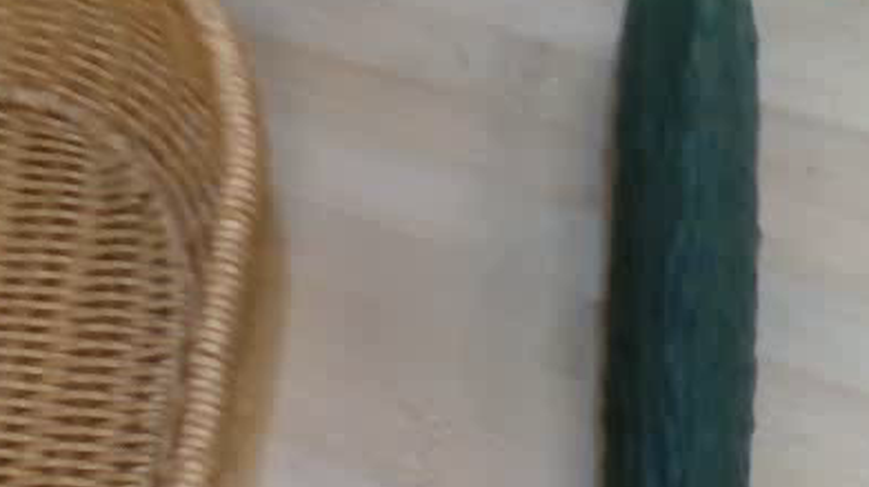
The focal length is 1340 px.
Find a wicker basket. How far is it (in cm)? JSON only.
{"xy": [7, 110], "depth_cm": 42.5}
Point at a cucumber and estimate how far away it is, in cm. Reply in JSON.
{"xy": [678, 370], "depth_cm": 32.3}
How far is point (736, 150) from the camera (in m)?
0.348
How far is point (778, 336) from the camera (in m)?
0.357
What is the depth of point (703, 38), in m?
0.351
